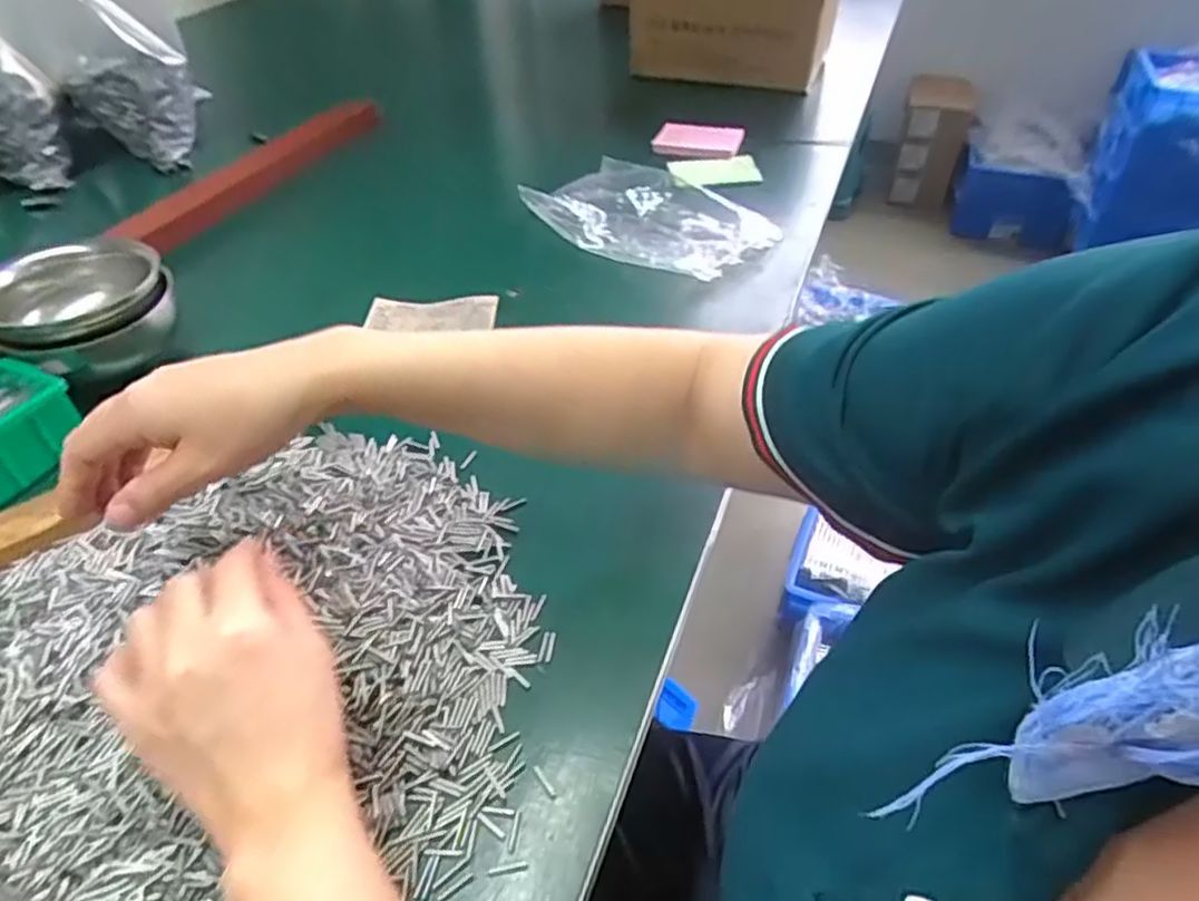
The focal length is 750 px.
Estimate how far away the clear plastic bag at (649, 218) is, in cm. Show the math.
Edge pixels: (522, 185), (773, 247)
Actual span ≈ 26.6 cm
Span in pixels = √((773 − 522)² + (247 − 185)²) = 259 px
Depth = focal length × actual span / span in pixels = 750 × 26.6 / 259 = 77.0 cm
